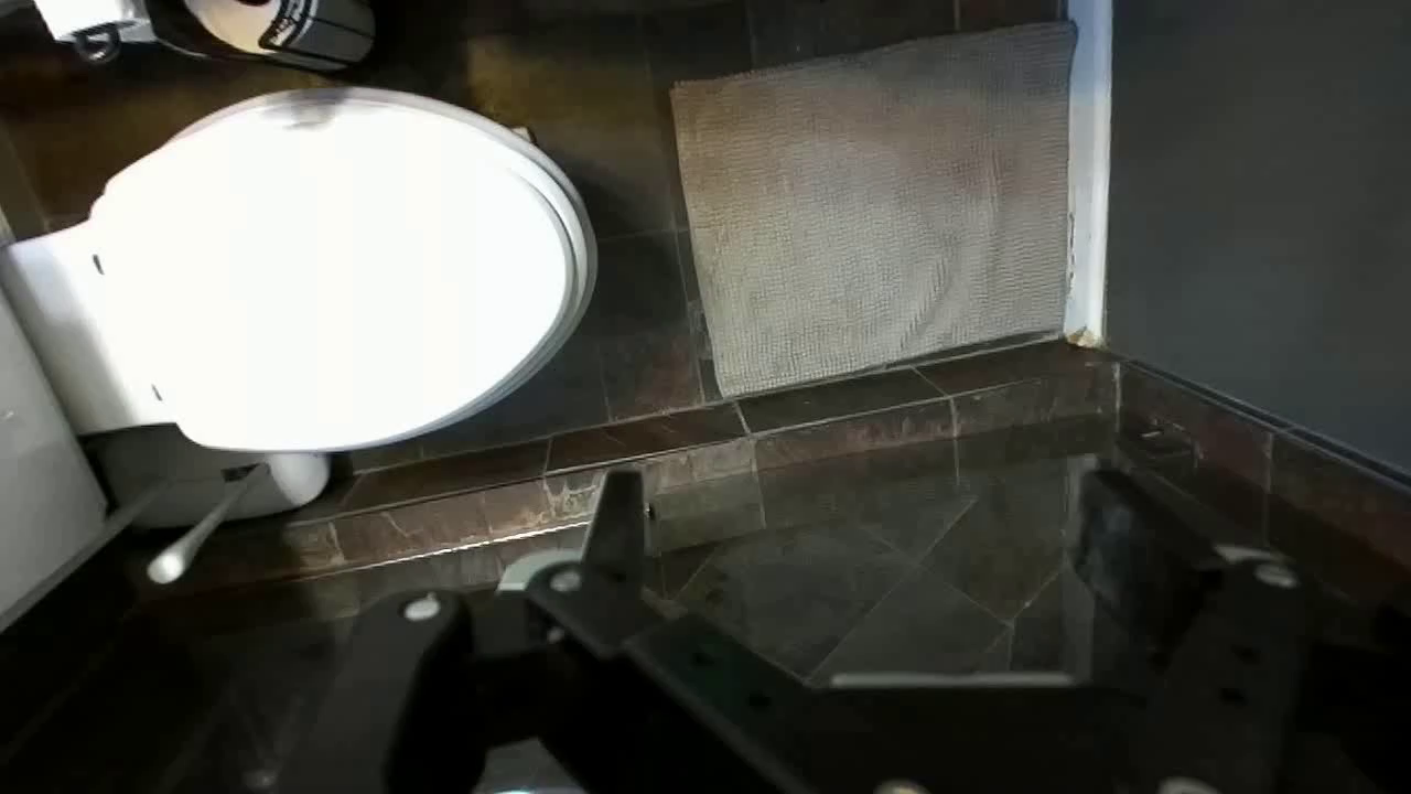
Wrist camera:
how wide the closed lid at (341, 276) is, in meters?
Roughly 0.362 meters
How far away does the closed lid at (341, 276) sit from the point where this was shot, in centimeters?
Roughly 81.2 centimeters
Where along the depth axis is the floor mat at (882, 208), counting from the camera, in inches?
Roughly 48.8 inches
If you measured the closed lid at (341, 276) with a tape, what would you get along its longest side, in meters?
Roughly 0.514 meters
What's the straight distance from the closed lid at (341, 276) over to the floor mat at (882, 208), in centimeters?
Roughly 78.3 centimeters
